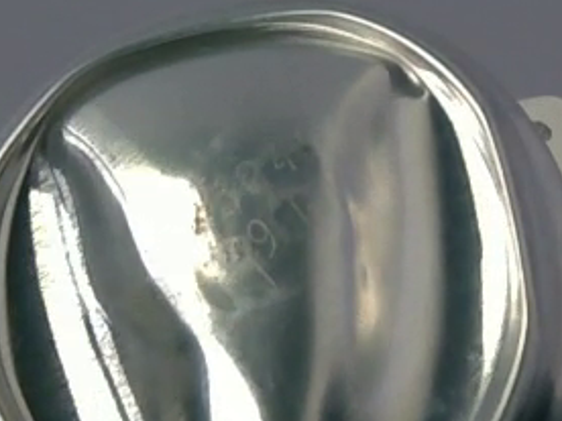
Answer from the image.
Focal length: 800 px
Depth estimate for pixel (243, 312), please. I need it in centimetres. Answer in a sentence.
The camera depth at pixel (243, 312) is 8.5 cm.
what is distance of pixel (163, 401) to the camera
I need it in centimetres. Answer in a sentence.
The distance from the camera to pixel (163, 401) is 8.2 cm.
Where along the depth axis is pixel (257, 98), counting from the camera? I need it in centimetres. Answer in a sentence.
The distance between the lens and pixel (257, 98) is 9.6 cm.
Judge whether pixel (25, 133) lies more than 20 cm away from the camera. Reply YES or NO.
NO
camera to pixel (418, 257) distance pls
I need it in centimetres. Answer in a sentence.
The picture puts pixel (418, 257) at a depth of 8.7 cm.
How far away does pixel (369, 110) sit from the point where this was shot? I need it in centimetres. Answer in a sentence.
Along the camera's viewing axis, pixel (369, 110) is 9.4 cm out.
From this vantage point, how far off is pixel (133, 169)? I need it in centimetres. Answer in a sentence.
From the look of it, pixel (133, 169) is 9.4 cm from the camera.
